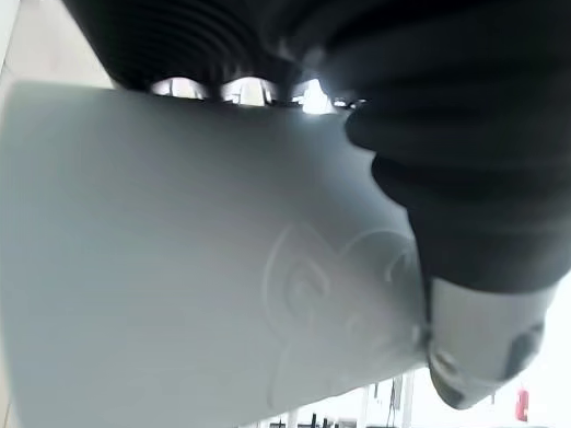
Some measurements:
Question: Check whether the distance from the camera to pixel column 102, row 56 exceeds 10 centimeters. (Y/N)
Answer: N

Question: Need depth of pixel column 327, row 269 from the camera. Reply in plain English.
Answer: Pixel column 327, row 269 sits 8.0 centimeters from the camera.

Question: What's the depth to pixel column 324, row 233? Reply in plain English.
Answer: Relative to the camera, pixel column 324, row 233 sits at a depth of 8.2 centimeters.

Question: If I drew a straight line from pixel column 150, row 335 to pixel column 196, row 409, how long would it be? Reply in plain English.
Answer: The Euclidean distance from pixel column 150, row 335 to pixel column 196, row 409 measures 2.1 centimeters.

